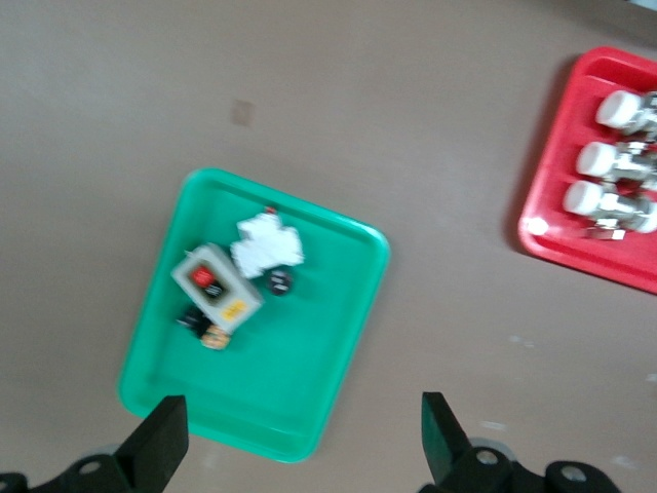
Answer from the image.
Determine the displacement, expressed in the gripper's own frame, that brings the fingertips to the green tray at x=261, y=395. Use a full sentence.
In the end effector's frame, the offset from the fingertips to the green tray at x=261, y=395 is 85 mm to the left, 165 mm down and 358 mm forward.

